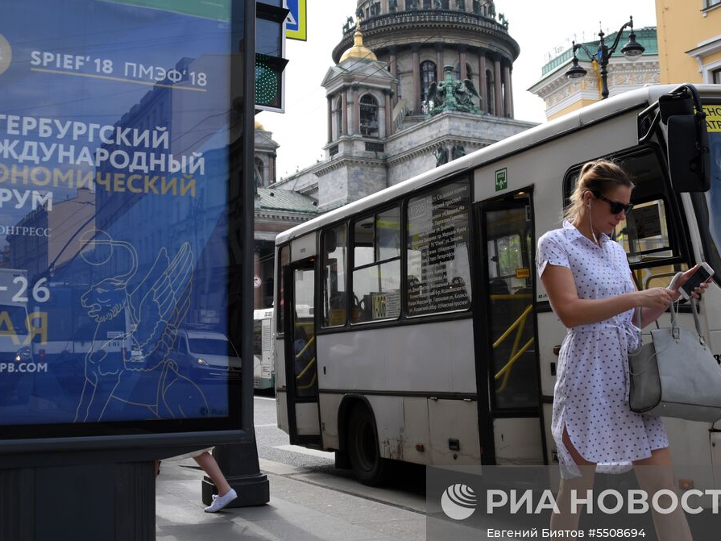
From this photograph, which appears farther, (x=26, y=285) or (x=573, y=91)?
(x=573, y=91)

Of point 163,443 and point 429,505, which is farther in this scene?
point 429,505

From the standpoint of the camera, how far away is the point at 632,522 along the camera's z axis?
24.0ft

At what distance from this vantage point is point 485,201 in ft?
26.1

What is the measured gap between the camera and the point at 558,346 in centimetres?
678

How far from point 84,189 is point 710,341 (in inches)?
137

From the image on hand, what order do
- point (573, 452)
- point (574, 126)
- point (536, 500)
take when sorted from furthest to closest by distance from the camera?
1. point (536, 500)
2. point (574, 126)
3. point (573, 452)

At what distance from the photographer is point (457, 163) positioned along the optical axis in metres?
8.46

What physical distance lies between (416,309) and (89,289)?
15.4 feet

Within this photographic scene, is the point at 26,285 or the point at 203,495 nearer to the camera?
the point at 26,285

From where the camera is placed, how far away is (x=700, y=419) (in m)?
4.10

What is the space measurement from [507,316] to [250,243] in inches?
122

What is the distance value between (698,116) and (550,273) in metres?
1.54

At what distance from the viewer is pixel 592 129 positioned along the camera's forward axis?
6671 mm

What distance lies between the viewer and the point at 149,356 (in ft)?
15.5

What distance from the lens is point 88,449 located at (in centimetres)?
454

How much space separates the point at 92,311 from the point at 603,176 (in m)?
2.41

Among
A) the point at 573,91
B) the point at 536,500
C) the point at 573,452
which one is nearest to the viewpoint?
the point at 573,452

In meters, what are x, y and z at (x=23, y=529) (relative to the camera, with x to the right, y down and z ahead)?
(-1.49, 1.15, 4.48)

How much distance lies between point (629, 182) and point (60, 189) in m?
2.60

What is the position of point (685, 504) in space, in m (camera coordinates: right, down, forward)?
(1.92, 1.38, 5.69)

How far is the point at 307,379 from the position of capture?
11.8 meters

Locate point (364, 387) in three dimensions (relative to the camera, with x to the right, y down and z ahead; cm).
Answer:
(5, 120, 1011)
